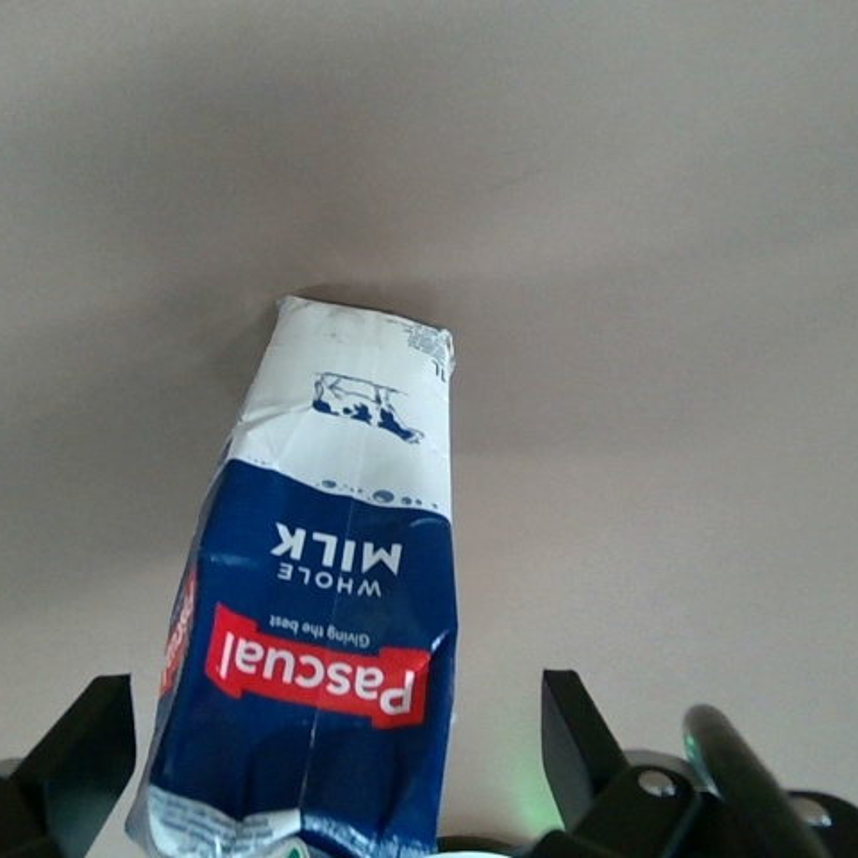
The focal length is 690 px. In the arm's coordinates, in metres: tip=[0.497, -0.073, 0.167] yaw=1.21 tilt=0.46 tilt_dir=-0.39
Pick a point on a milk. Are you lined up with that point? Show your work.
Milk: pixel (326, 608)
Spot straight below the gripper: (337, 683)
Error right in the image ≈ -0.003 m
Error up in the image ≈ 0.006 m
Image right, in the arm's axes = (cos(yaw), sin(yaw)) = (cos(1.21), sin(1.21)) = (0.353, 0.936)
Image up, in the arm's axes = (-sin(yaw), cos(yaw)) = (-0.936, 0.353)
Move = error right × image right + error up × image up = -0.003 × (0.353, 0.936) + 0.006 × (-0.936, 0.353) = (-0.007, -0.001) m
Goal = tip + move = (0.497, -0.073) + (-0.007, -0.001) = (0.490, -0.074) m
Length of the move = √((-0.007)² + (-0.001)²) = 0.007 m
Lined up (within 0.02 m)? 0.007 < 0.02, so yes
